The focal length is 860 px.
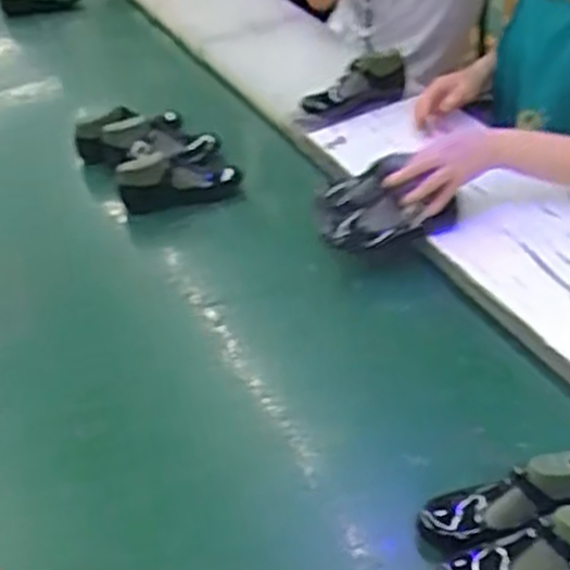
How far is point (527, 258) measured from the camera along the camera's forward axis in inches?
45.48

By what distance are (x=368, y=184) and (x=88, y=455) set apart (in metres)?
0.53

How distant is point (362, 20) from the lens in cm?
197.7

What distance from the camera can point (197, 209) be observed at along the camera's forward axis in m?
1.45

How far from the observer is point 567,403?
0.98 meters

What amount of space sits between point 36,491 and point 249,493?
260 millimetres

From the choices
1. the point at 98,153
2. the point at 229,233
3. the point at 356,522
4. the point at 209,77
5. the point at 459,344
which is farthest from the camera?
the point at 209,77

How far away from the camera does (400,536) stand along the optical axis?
0.85 m

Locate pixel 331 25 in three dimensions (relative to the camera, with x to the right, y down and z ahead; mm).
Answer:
(107, -577, 2000)

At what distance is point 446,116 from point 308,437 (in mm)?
683

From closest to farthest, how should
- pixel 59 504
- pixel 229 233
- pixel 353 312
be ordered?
pixel 59 504
pixel 353 312
pixel 229 233

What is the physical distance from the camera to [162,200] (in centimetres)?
146.2

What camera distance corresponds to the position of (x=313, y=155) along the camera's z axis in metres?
1.60

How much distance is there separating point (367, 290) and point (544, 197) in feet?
0.91

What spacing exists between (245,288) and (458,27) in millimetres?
1104

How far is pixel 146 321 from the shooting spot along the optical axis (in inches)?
49.52

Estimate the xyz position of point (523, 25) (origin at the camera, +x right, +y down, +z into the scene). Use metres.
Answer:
(0.372, -0.401, 1.367)

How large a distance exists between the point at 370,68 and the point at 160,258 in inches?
19.24

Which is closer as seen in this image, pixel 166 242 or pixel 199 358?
pixel 199 358

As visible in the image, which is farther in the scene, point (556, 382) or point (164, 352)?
point (164, 352)

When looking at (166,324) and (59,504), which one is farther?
(166,324)

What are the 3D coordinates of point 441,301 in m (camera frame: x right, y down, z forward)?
(0.214, 0.022, 1.174)

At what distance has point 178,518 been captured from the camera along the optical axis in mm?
917
